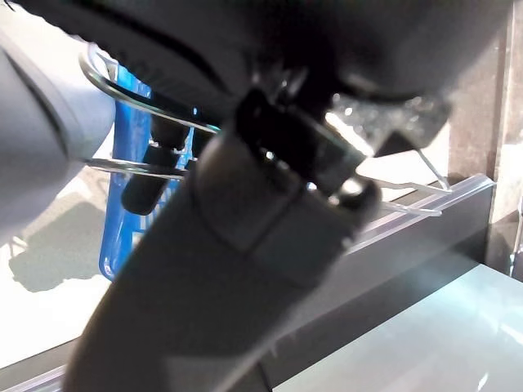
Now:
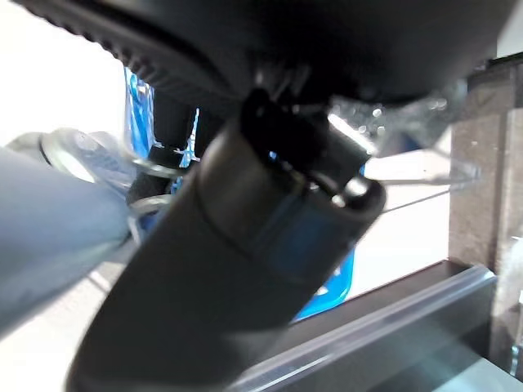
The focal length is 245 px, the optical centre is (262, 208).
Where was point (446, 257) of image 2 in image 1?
[446, 174]
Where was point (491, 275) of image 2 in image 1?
[489, 182]
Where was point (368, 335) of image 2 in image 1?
[368, 241]
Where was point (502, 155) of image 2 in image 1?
[503, 54]
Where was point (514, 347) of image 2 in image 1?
[511, 255]
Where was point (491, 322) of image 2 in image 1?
[489, 230]
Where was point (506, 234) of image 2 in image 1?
[505, 139]
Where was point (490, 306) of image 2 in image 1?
[488, 214]
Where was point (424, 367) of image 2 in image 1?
[422, 271]
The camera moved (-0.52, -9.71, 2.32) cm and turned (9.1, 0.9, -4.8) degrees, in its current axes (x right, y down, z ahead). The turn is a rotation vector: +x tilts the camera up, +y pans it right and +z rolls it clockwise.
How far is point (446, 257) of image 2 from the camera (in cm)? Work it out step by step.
Same point in image 1: (446, 174)
Lens distortion: small
Corrected for the turn = (446, 174) rotated by (-9.1, -0.9, 4.8) degrees = (440, 228)
Parallax in y = 228 − 257 = -29 px
Pixels from centre = 228 − 208 = 20 px
Depth = (focal length × move down − pixels from centre × move ahead) ÷ parallax = (245 × (-9.71) − 20 × 2.32) ÷ (-29) = (-2378.95 − 46.4) ÷ (-29) = -2425.35 ÷ (-29) = 83.6 cm
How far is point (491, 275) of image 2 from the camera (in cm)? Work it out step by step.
Same point in image 1: (489, 182)
Lens distortion: small
Corrected for the turn = (489, 182) rotated by (-9.1, -0.9, 4.8) degrees = (482, 240)
Parallax in y = 240 − 275 = -35 px
Pixels from centre = 240 − 208 = 32 px
Depth = (focal length × move down − pixels from centre × move ahead) ÷ parallax = (245 × (-9.71) − 32 × 2.32) ÷ (-35) = (-2378.95 − 74.24) ÷ (-35) = -2453.19 ÷ (-35) = 70.1 cm
